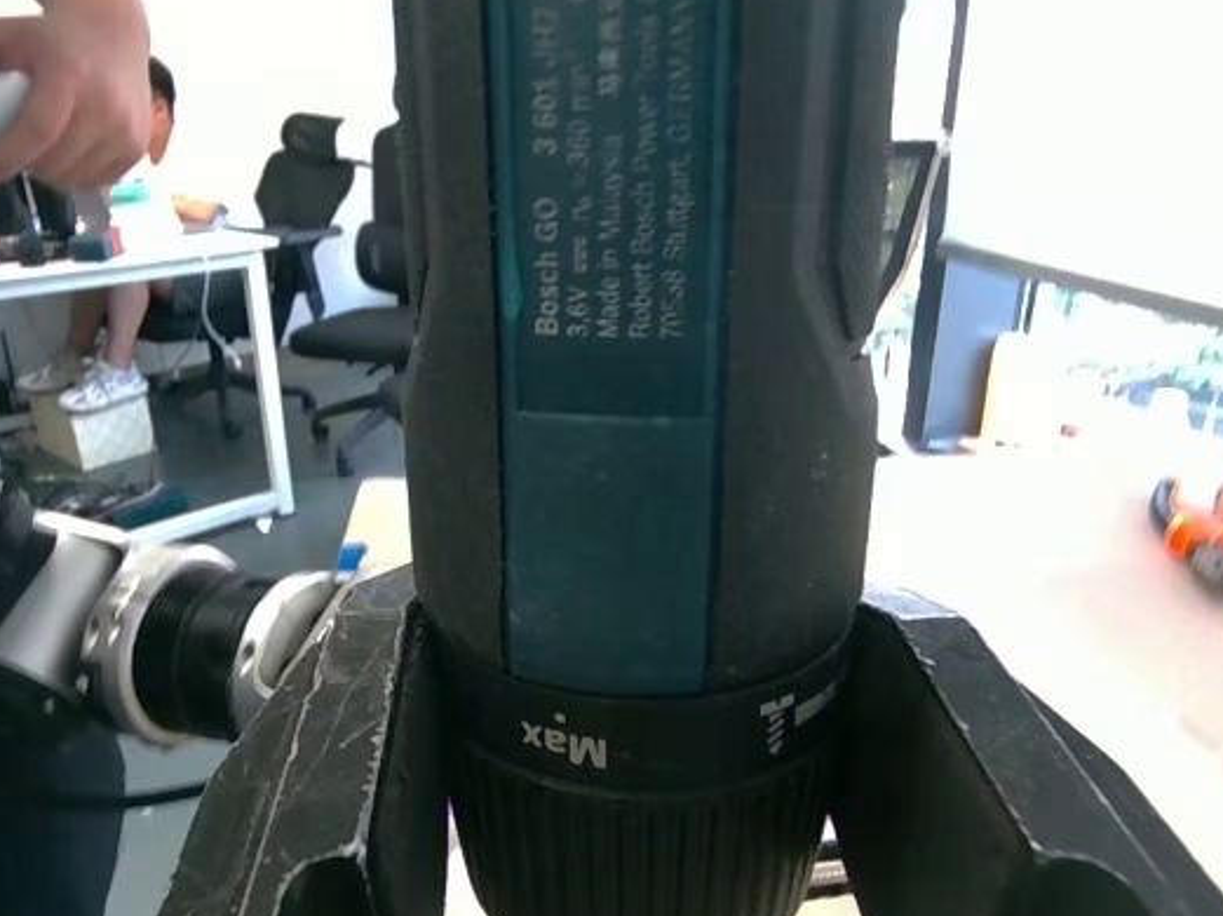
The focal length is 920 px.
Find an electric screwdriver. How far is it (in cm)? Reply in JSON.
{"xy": [644, 144], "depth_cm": 5.9}
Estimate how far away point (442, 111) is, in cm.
6.2
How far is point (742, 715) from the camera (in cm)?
7.0
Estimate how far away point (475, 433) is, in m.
0.067
